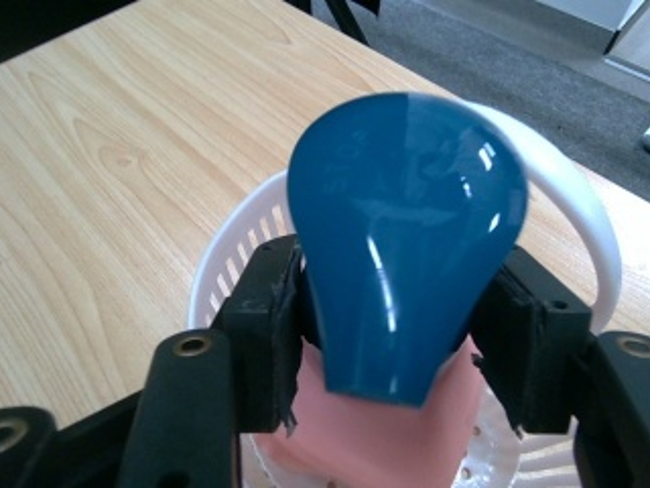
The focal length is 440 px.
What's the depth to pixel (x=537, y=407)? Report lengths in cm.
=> ~7.4cm.
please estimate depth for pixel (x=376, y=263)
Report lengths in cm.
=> ~7.1cm.
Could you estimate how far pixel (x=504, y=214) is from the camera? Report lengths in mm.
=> ~75mm.
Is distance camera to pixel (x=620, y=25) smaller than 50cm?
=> No.
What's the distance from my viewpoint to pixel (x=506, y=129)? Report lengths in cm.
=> ~8.2cm.
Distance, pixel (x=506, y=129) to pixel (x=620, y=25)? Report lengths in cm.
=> ~151.1cm.
